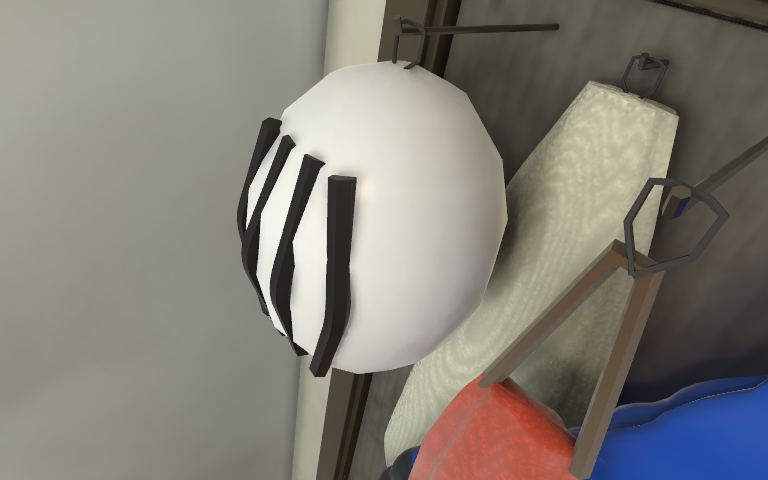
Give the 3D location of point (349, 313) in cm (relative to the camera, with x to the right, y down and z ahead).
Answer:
(-2.1, 4.6, 27.9)

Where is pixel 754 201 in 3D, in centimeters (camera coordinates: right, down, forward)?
(25.4, -2.6, 30.7)

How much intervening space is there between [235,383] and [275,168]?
2.313ft

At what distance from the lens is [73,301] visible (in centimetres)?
55.0

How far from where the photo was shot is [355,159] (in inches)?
9.89

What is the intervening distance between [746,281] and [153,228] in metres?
0.606

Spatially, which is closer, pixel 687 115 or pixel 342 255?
pixel 342 255

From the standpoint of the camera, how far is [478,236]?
28.2 centimetres

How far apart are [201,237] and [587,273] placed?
0.564m

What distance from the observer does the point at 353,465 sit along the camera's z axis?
96.3 centimetres

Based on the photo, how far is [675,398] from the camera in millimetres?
276

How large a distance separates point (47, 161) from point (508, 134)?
0.459 m

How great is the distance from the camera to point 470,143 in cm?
27.2

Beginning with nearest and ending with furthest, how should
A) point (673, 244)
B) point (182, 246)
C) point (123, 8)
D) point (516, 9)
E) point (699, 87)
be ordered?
point (699, 87) → point (673, 244) → point (516, 9) → point (123, 8) → point (182, 246)

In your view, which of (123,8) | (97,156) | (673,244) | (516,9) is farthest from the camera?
(97,156)

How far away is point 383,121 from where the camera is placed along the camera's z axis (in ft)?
0.831

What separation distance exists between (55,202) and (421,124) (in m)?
0.430

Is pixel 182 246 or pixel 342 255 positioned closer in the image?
pixel 342 255

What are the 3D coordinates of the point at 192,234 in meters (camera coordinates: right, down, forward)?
(-0.261, -0.007, 0.611)

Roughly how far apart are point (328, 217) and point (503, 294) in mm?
232

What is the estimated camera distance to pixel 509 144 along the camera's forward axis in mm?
438

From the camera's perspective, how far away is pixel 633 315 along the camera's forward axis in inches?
6.21
